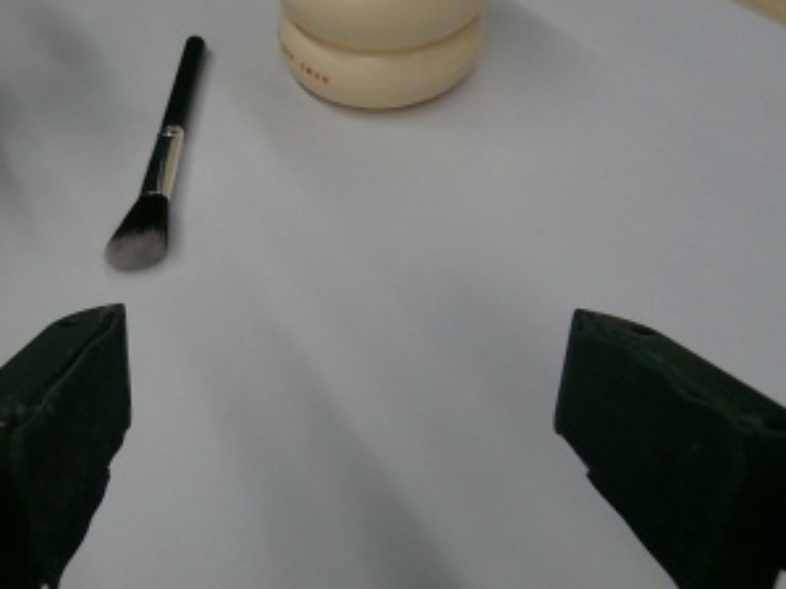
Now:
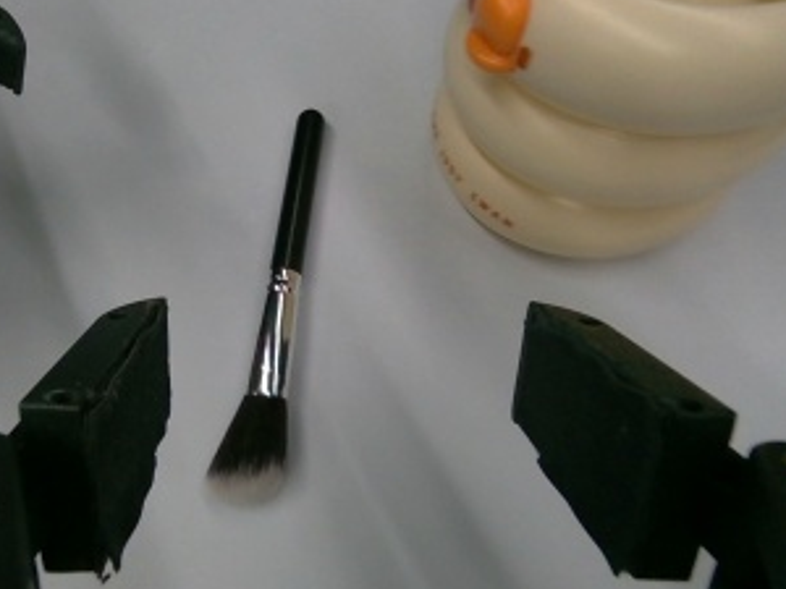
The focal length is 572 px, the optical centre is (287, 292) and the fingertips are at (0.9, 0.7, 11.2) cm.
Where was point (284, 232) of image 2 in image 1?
[172, 104]
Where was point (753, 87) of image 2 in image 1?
out of view
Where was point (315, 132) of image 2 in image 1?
[197, 49]
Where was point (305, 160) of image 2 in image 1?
[188, 63]
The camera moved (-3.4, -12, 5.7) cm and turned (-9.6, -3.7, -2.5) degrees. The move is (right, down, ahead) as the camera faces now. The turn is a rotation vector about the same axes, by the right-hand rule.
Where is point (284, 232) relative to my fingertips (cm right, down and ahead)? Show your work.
In image 1: (172, 104)
Lens distortion: small
Corrected for the turn = (172, 104) rotated by (9.6, 3.7, 2.5) degrees = (214, -11)
Shift in y = -11 − 232 = -243 px
Pixels from centre = -11 − 292 = -303 px
Depth = (focal length × move down − pixels from centre × move ahead) ÷ shift = (572 × (-12) − (-303) × 5.7) ÷ (-243) = (-6864 − (-1727.1)) ÷ (-243) = -5136.9 ÷ (-243) = 21.1 cm
Right of the camera = (x − centre x) × depth ÷ focal length = (284 − 287) × 21.1 ÷ 572 = -0.1 cm
Down from the camera = (y − centre y) × depth ÷ focal length = (232 − 292) × 21.1 ÷ 572 = -2.2 cm
From the fingertips = (right, down, depth) − fingertips = (-0.1, -2.2, 21.1) − (0.9, 0.7, 11.2) = (-1.0, -2.9, 9.9) cm
Is that point where the fingertips would close? no
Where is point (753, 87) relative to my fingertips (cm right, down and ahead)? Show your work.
In image 1: out of view, so can't triangulate
Depth ≈ 11.9 cm
Right of the camera = (x − centre x) × depth ÷ focal length = (753 − 287) × 11.9 ÷ 572 = 9.7 cm
Down from the camera = (y − centre y) × depth ÷ focal length = (87 − 292) × 11.9 ÷ 572 = -4.3 cm
From the fingertips = (right, down, depth) − fingertips = (9.7, -4.3, 11.9) − (0.9, 0.7, 11.2) = (8.8, -5.0, 0.7) cm
Is that point where the fingertips would close? no
